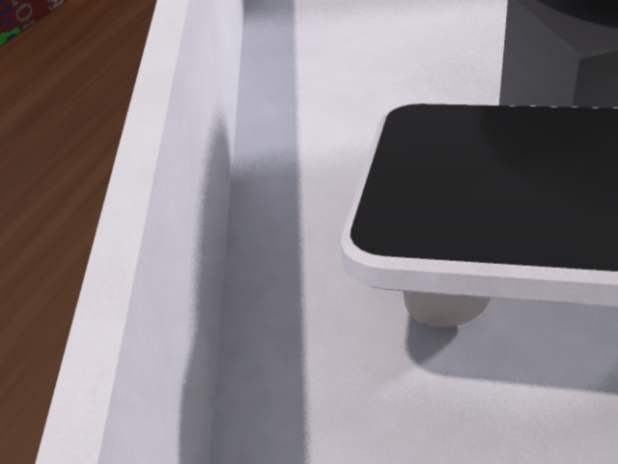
Point 47,307 has a depth from the camera of 23.7 centimeters.
Measured from the camera, point 449,111 is 21.2 centimeters away.
Of the pair point 591,99 and point 491,380, the one farther out is point 591,99.
